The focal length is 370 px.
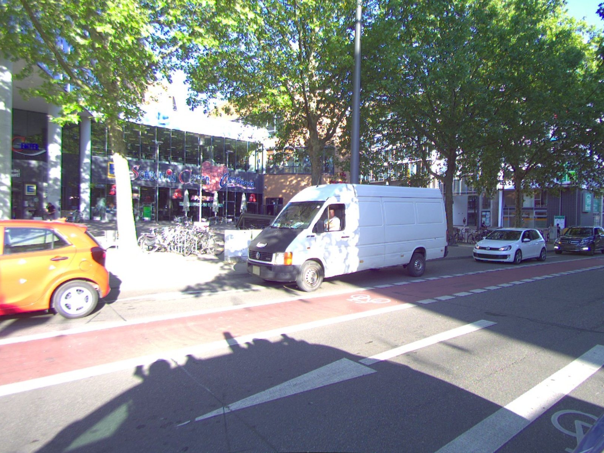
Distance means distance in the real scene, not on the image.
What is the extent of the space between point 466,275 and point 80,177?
115ft

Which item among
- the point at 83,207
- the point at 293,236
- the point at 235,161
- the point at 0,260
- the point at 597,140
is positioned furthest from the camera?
the point at 235,161

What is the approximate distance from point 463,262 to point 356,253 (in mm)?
7100

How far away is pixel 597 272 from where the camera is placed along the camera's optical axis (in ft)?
37.8

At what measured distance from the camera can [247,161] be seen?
45.4 metres

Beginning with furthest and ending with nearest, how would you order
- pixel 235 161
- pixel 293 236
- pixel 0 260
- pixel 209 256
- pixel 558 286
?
pixel 235 161 > pixel 209 256 > pixel 558 286 > pixel 293 236 > pixel 0 260

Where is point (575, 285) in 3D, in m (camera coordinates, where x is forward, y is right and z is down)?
(9.07, 6.84, 1.42)

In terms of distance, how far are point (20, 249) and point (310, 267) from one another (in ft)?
17.4

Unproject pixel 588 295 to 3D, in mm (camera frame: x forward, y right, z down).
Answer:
(7804, 6160, 1418)

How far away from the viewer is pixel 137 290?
8.15 m

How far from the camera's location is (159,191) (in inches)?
1570

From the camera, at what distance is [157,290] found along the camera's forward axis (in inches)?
324

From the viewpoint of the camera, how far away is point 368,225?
948 cm

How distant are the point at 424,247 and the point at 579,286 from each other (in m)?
3.92

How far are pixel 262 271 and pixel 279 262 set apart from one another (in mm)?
531

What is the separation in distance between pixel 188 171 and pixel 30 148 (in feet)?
46.9

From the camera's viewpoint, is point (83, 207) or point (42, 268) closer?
point (42, 268)

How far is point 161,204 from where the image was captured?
40.0 meters

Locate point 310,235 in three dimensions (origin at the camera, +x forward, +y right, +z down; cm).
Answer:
(835, 21, 19)

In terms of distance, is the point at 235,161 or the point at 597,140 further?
the point at 235,161

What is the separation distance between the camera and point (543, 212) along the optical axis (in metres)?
53.9

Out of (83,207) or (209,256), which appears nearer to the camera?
(209,256)

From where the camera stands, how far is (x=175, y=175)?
133 ft
